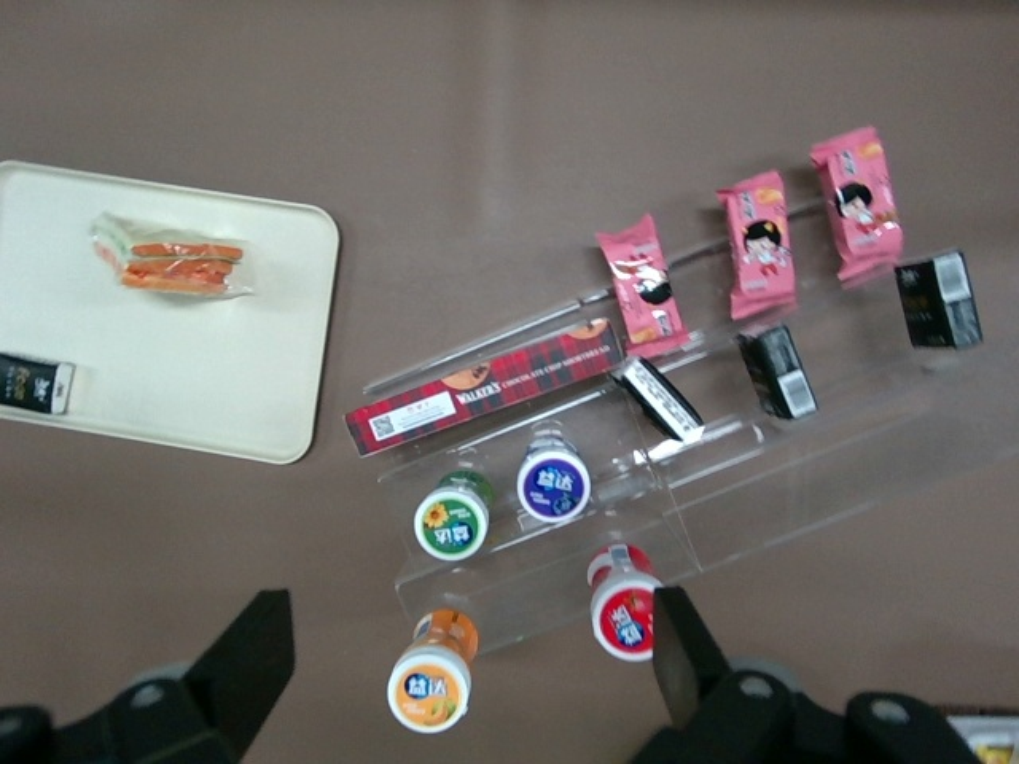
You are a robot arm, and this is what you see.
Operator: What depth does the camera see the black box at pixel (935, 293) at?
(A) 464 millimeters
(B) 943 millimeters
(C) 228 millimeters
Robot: A
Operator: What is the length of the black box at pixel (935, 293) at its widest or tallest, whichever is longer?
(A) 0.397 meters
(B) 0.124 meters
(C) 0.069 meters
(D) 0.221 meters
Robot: C
